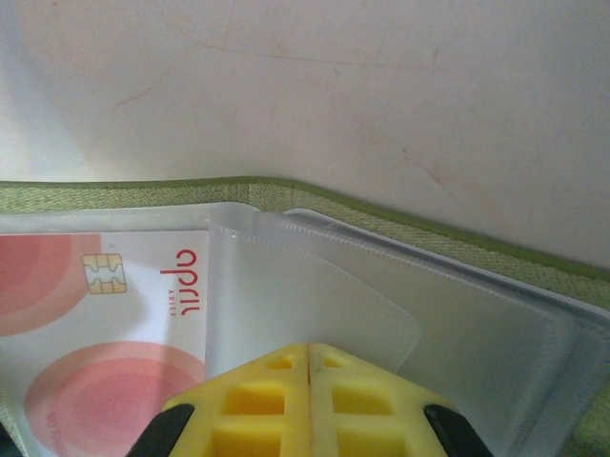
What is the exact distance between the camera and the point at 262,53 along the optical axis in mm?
86

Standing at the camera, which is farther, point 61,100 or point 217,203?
point 61,100

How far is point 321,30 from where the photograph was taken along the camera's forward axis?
7.6cm

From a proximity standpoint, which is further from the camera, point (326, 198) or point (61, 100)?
point (61, 100)

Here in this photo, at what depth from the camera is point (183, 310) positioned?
0.098 metres

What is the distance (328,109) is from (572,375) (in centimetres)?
6.9

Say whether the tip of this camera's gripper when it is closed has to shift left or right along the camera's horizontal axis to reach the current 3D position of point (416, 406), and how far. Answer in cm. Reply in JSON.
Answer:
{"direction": "right", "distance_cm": 1.8}

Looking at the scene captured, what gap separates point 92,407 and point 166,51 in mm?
107

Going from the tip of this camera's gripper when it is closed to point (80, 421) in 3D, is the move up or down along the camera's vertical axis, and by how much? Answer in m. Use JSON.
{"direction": "down", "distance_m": 0.025}

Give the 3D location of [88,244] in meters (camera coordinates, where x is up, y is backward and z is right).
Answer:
(-0.004, -0.086, -0.050)

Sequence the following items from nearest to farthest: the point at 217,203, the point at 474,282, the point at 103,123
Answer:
the point at 474,282 < the point at 217,203 < the point at 103,123

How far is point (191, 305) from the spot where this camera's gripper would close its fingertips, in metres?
0.034

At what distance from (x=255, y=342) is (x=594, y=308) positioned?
3.02 inches

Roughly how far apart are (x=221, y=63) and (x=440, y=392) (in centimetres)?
9.6

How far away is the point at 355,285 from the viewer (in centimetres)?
8.8

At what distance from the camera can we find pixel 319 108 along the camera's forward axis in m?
0.082

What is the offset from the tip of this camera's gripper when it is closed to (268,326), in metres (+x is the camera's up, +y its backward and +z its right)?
(0.007, -0.007, -0.011)

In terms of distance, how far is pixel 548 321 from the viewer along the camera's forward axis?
66mm

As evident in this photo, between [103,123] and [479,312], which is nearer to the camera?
[479,312]

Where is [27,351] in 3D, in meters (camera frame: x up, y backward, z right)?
(-0.032, -0.097, -0.072)

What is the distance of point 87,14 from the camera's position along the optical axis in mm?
124

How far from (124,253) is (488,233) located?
7.9 centimetres

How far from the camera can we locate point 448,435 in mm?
56

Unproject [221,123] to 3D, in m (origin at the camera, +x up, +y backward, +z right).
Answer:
(0.029, -0.102, -0.022)

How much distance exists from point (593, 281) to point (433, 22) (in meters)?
0.051

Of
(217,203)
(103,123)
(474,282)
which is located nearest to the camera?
(474,282)

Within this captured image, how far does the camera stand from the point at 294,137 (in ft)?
0.292
